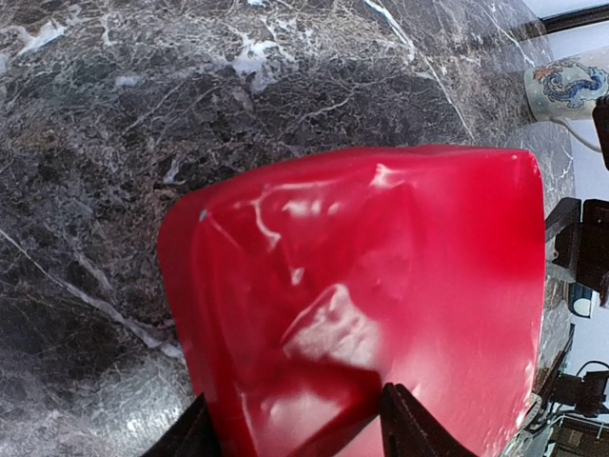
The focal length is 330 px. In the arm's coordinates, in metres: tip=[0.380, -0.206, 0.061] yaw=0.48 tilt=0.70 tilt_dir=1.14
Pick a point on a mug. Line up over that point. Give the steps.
Mug: pixel (565, 88)
Going straight down, the gripper lands at: (304, 402)
Gap right in the picture ≈ 0.373 m
Gap up in the picture ≈ 0.218 m
Picture right, in the arm's axes = (cos(yaw), sin(yaw)) = (cos(0.48), sin(0.48)) = (0.887, 0.462)
Picture up, in the arm's axes = (-sin(yaw), cos(yaw)) = (-0.462, 0.887)
Move = gap right × picture right + gap up × picture up = 0.373 × (0.887, 0.462) + 0.218 × (-0.462, 0.887) = (0.230, 0.366) m
Target = tip + move = (0.380, -0.206) + (0.230, 0.366) = (0.610, 0.160) m
Distance to move = √(0.230² + 0.366²) = 0.432 m
Already lined up (within 0.02 m)? 0.432 ≥ 0.02, so no
